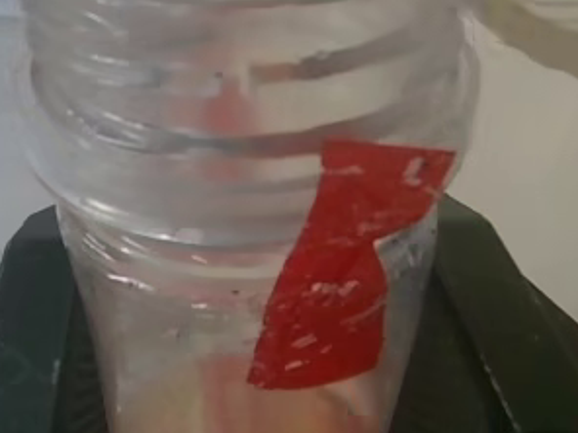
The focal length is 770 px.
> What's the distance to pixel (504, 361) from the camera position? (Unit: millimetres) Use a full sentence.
Pixel (504, 361) lies at roughly 65 mm from the camera.
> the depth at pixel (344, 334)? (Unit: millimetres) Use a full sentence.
Pixel (344, 334) lies at roughly 64 mm from the camera.
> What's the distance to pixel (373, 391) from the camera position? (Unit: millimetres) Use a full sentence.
The camera depth at pixel (373, 391) is 71 mm.
